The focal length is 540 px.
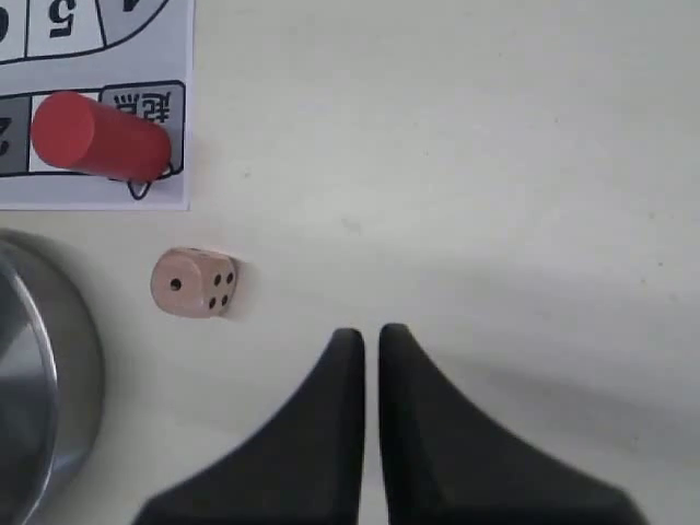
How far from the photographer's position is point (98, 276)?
293 mm

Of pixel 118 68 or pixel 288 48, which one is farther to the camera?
pixel 118 68

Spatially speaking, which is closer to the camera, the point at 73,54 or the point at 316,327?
the point at 316,327

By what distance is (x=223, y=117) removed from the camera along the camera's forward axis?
276 millimetres

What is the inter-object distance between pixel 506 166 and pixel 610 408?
0.357 feet

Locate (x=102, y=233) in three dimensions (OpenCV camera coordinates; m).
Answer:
(-0.133, -0.004, 0.294)

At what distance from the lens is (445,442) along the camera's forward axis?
0.07 m

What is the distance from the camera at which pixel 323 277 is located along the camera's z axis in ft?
0.85

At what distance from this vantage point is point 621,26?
0.745 ft

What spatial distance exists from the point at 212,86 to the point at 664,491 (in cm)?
27.3

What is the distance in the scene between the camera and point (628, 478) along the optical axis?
0.22 metres

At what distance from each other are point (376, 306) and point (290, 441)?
18.1 cm

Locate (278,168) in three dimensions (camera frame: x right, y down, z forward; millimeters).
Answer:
(-35, -36, 267)

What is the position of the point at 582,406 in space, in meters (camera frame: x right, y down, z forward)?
(0.097, 0.068, 0.225)

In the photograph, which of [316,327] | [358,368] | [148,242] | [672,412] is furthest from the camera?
[148,242]

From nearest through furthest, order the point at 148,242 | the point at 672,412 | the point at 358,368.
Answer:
the point at 358,368 < the point at 672,412 < the point at 148,242

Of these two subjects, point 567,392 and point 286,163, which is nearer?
point 567,392

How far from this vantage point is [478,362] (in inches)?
9.33

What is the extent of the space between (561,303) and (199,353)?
175 millimetres

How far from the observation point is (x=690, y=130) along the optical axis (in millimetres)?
218

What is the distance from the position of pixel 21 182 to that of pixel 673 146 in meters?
0.33

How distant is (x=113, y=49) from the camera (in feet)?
0.97

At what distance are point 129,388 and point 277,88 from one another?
17.4cm
